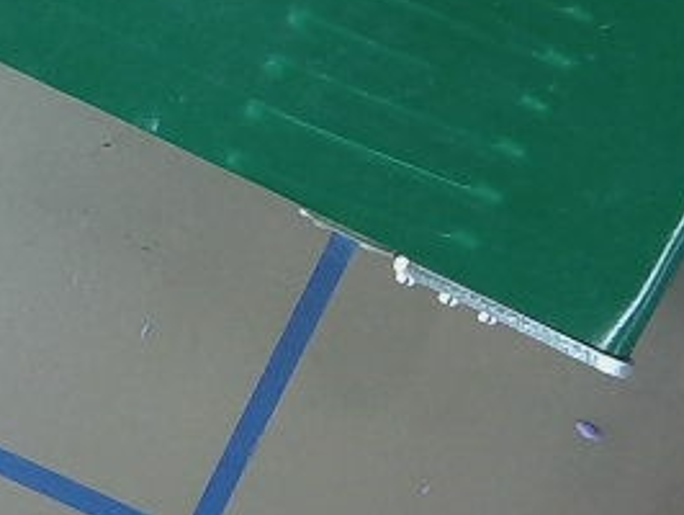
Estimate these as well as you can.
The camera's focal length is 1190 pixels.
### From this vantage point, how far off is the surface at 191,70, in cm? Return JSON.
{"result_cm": 34.6}

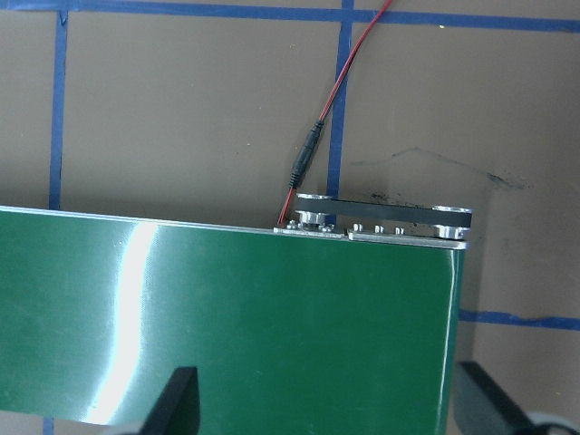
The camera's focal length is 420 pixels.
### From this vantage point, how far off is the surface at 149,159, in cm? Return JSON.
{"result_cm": 36.0}

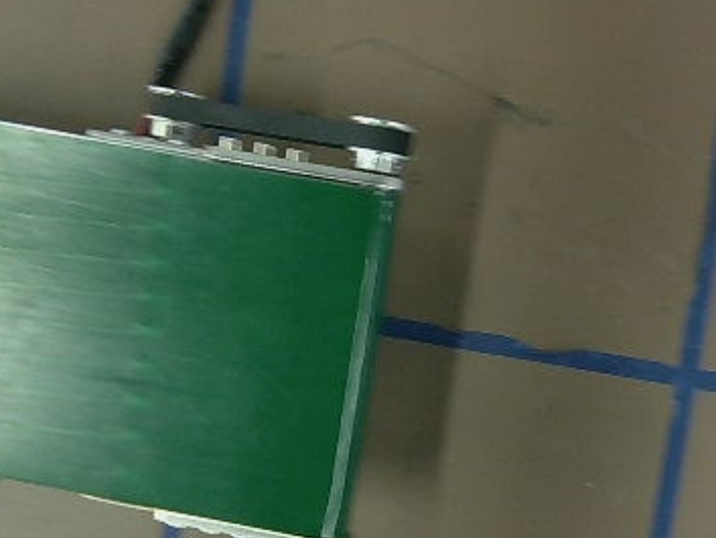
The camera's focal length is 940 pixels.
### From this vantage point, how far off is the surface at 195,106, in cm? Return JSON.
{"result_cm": 41.3}

